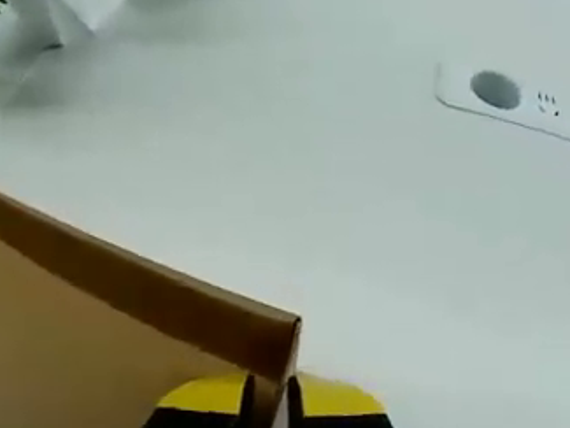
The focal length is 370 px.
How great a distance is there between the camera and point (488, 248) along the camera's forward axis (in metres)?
0.18

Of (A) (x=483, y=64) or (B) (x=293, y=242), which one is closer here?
(B) (x=293, y=242)

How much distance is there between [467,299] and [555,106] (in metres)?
0.18

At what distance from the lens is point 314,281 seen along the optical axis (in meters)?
0.19

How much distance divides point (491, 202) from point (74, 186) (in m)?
0.28

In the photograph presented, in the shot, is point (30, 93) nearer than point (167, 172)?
No

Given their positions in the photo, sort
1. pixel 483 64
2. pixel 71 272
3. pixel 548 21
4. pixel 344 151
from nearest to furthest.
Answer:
pixel 71 272 < pixel 344 151 < pixel 483 64 < pixel 548 21

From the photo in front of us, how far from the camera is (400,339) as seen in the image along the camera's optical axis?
16.7cm

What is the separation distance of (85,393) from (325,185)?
17.1 centimetres

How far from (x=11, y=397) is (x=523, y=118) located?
36.4cm

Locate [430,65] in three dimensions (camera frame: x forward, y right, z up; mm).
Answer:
(258, 115, 115)

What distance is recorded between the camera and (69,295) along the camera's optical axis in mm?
166

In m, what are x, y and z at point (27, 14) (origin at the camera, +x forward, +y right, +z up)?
(0.320, -0.311, 0.241)

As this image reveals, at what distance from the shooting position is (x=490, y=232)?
0.19 meters

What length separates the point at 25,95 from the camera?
0.33 m

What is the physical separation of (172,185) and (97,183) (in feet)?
0.21

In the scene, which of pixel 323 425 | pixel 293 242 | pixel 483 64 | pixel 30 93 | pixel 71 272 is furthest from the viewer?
pixel 30 93

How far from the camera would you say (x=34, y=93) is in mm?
328

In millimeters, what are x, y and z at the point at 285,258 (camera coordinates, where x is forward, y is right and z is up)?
(197, 0, -24)

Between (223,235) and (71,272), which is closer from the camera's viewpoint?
(71,272)

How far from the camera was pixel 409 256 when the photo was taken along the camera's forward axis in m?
0.19

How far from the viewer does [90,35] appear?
36.7cm

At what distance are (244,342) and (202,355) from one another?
2.6cm
